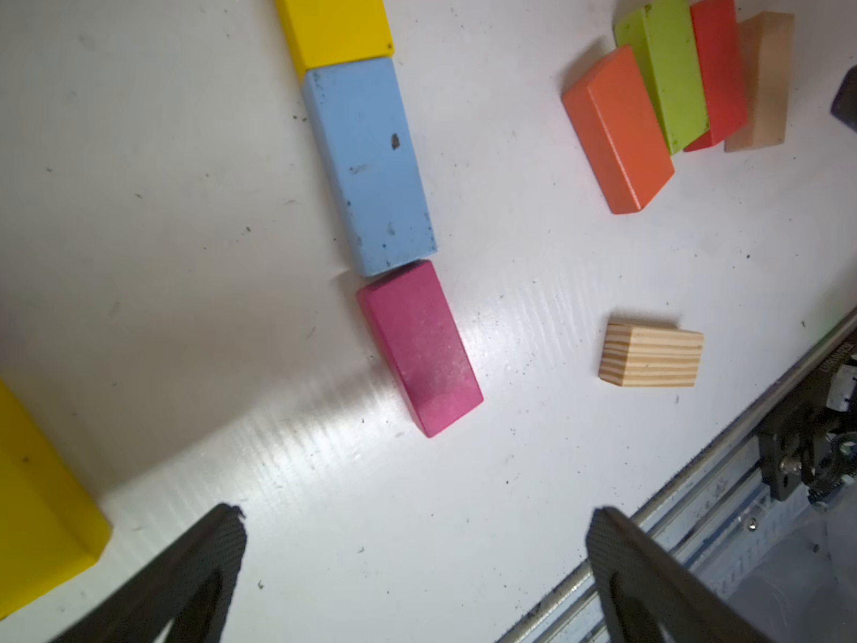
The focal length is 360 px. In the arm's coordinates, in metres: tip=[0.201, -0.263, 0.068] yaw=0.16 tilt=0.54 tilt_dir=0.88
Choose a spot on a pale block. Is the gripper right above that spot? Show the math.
Pale block: at (759, 83)
Spot straight below the gripper: (361, 437)
Error right in the picture ≈ 0.207 m
Error up in the picture ≈ 0.151 m
Picture right, in the arm's axes = (cos(yaw), sin(yaw)) = (cos(0.16), sin(0.16)) = (0.987, 0.159)
Picture up, in the arm's axes = (-sin(yaw), cos(yaw)) = (-0.159, 0.987)
Move = error right · picture right + error up · picture up = 0.207 · (0.987, 0.159) + 0.151 · (-0.159, 0.987) = (0.180, 0.182) m
Target = tip + move = (0.201, -0.263) + (0.180, 0.182) = (0.381, -0.081) m
Length of the move = √(0.180² + 0.182²) = 0.256 m
Lined up (within 0.02 m)? 0.256 ≥ 0.02, so no
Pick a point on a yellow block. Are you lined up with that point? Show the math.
Yellow block: at (333, 28)
Spot straight below the gripper: (361, 437)
Error right in the picture ≈ -0.011 m
Error up in the picture ≈ 0.129 m
Picture right, in the arm's axes = (cos(yaw), sin(yaw)) = (cos(0.16), sin(0.16)) = (0.987, 0.159)
Picture up, in the arm's axes = (-sin(yaw), cos(yaw)) = (-0.159, 0.987)
Move = error right · picture right + error up · picture up = -0.011 · (0.987, 0.159) + 0.129 · (-0.159, 0.987) = (-0.031, 0.126) m
Target = tip + move = (0.201, -0.263) + (-0.031, 0.126) = (0.170, -0.137) m
Length of the move = √((-0.031)² + 0.126²) = 0.130 m
Lined up (within 0.02 m)? 0.130 ≥ 0.02, so no
